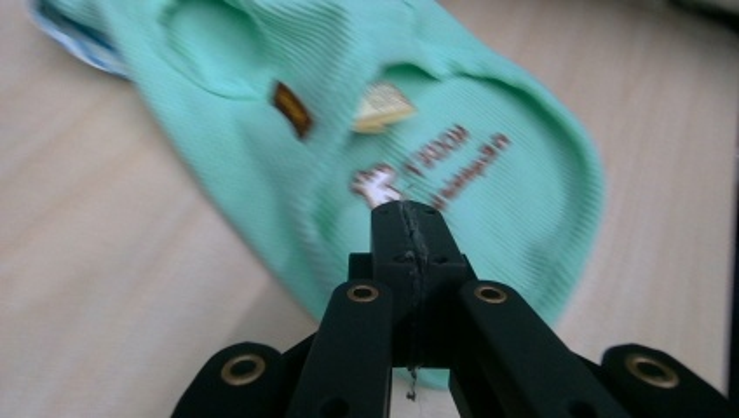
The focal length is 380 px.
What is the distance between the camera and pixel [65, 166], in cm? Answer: Approximately 15 cm.
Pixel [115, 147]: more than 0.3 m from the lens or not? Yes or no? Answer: no
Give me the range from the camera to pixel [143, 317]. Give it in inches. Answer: Its depth is about 5 in.
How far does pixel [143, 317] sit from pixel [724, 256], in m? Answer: 0.25 m or so.
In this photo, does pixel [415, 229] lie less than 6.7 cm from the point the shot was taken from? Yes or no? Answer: no
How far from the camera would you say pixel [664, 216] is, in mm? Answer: Looks like 180 mm.
